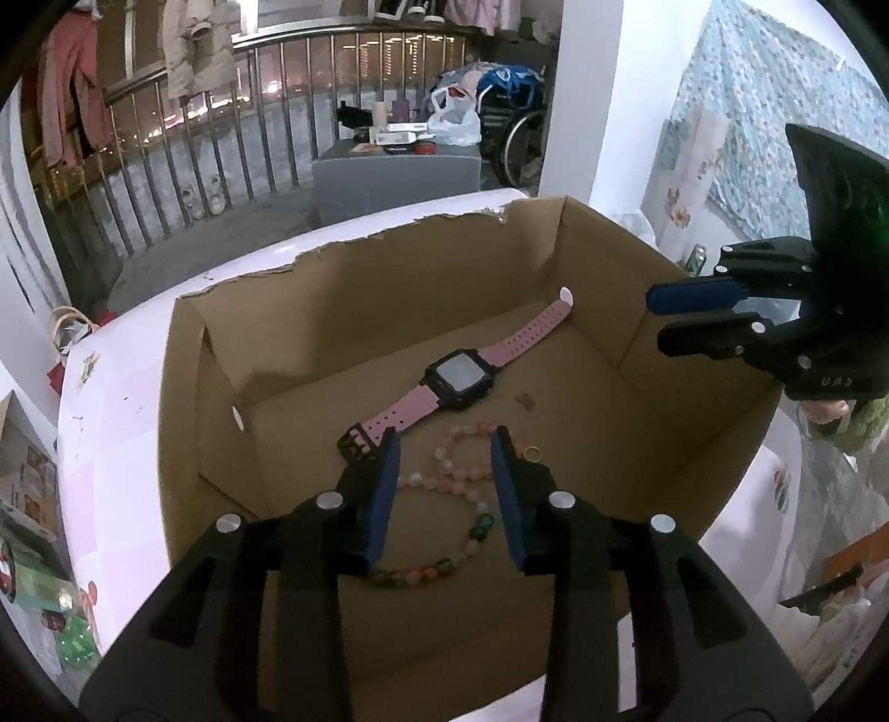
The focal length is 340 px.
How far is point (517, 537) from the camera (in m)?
0.068
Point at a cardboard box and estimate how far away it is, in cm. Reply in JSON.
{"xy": [310, 347], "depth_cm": 21.8}
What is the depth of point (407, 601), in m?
0.149
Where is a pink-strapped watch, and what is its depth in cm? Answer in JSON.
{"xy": [458, 379], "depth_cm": 23.0}
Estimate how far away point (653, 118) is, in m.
0.945
